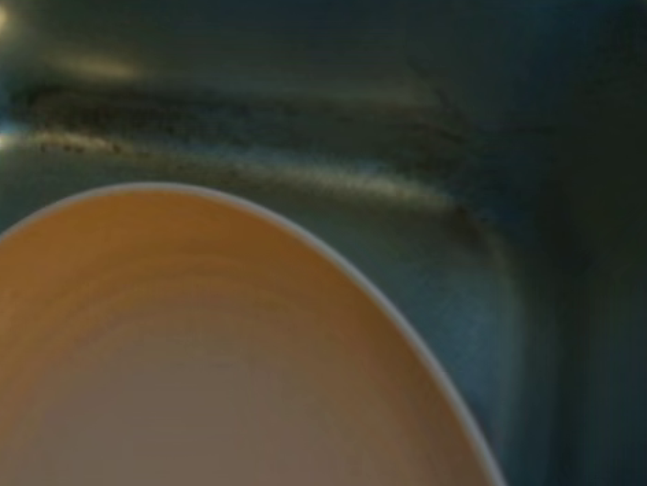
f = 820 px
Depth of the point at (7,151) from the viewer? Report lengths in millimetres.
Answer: 411 mm
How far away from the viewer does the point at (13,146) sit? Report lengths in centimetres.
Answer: 41.1 cm
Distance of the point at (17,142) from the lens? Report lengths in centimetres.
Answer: 41.1 cm
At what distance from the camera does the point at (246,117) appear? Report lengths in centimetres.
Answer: 38.7 cm
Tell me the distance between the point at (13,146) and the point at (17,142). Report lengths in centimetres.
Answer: 0.3 cm
